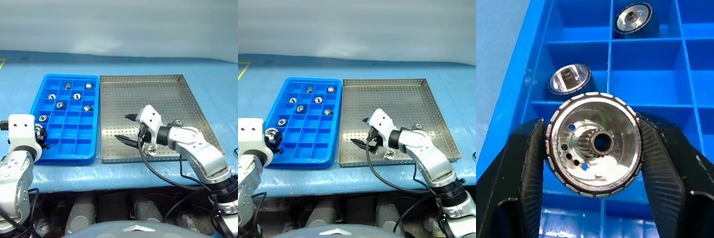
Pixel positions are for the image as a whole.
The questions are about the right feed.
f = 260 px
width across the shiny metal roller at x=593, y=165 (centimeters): 3.4
